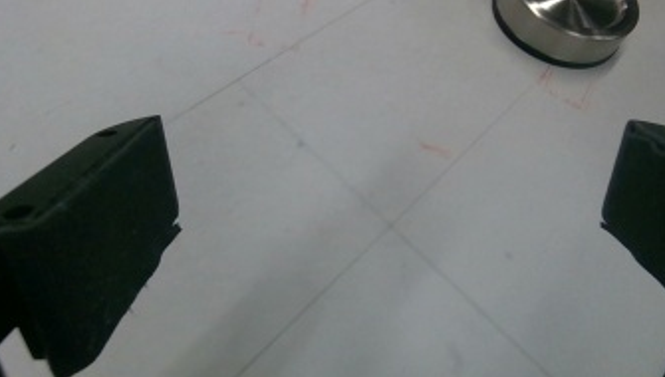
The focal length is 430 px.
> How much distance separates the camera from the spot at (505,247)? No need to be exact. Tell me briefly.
Looks like 17 centimeters.
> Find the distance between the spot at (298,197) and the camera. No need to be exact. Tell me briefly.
Depth: 17 centimeters.
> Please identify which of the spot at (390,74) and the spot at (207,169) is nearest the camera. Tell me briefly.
Looks like the spot at (207,169).
